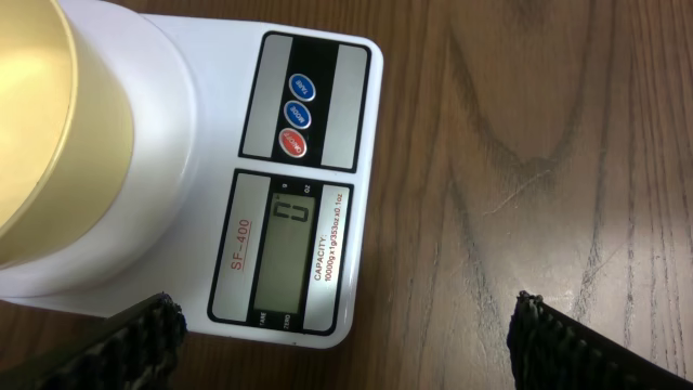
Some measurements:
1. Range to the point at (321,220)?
About 16.2 cm
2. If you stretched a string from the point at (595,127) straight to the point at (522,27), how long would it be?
About 6.8 cm
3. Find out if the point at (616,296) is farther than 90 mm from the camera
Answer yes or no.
Yes
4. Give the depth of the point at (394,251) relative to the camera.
About 17.4 cm
